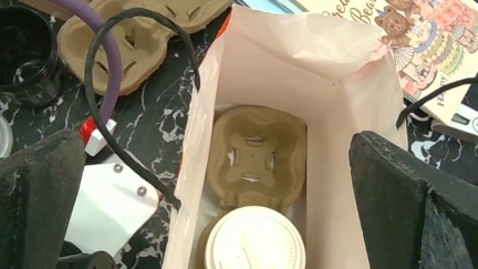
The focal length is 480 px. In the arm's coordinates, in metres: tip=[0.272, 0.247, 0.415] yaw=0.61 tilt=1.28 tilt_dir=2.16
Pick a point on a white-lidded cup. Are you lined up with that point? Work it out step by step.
White-lidded cup: pixel (253, 258)
Where the gripper would land if it went straight down: (197, 244)
Error right in the picture: about 0.048 m
Error up in the picture: about -0.018 m
Picture right, in the arm's axes = (cos(yaw), sin(yaw)) = (cos(0.61), sin(0.61)) = (0.820, 0.573)
Picture up, in the arm's axes = (-sin(yaw), cos(yaw)) = (-0.573, 0.820)
Move = error right * picture right + error up * picture up = 0.048 * (0.820, 0.573) + (-0.018) * (-0.573, 0.820) = (0.050, 0.013) m
Target = tip + move = (0.272, 0.247) + (0.050, 0.013) = (0.322, 0.260) m
Distance to move = sqrt(0.050^2 + 0.013^2) = 0.052 m
Lined up (within 0.02 m)? 0.052 >= 0.02, so no
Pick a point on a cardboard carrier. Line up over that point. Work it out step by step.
Cardboard carrier: pixel (256, 151)
Where the gripper would land if it went straight down: (197, 244)
Error right in the picture: about 0.065 m
Error up in the picture: about 0.103 m
Picture right, in the arm's axes = (cos(yaw), sin(yaw)) = (cos(0.61), sin(0.61)) = (0.820, 0.573)
Picture up, in the arm's axes = (-sin(yaw), cos(yaw)) = (-0.573, 0.820)
Move = error right * picture right + error up * picture up = 0.065 * (0.820, 0.573) + 0.103 * (-0.573, 0.820) = (-0.006, 0.122) m
Target = tip + move = (0.272, 0.247) + (-0.006, 0.122) = (0.266, 0.369) m
Distance to move = sqrt((-0.006)^2 + 0.122^2) = 0.122 m
Lined up before the move (within 0.02 m)? 0.122 >= 0.02, so no
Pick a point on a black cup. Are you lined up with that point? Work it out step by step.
Black cup: pixel (7, 48)
Where the gripper would land if it went straight down: (197, 244)
Error right in the picture: about -0.209 m
Error up in the picture: about 0.199 m
Picture right, in the arm's axes = (cos(yaw), sin(yaw)) = (cos(0.61), sin(0.61)) = (0.820, 0.573)
Picture up, in the arm's axes = (-sin(yaw), cos(yaw)) = (-0.573, 0.820)
Move = error right * picture right + error up * picture up = -0.209 * (0.820, 0.573) + 0.199 * (-0.573, 0.820) = (-0.285, 0.043) m
Target = tip + move = (0.272, 0.247) + (-0.285, 0.043) = (-0.013, 0.290) m
Distance to move = sqrt((-0.285)^2 + 0.043^2) = 0.288 m
Lined up (within 0.02 m)? 0.288 >= 0.02, so no
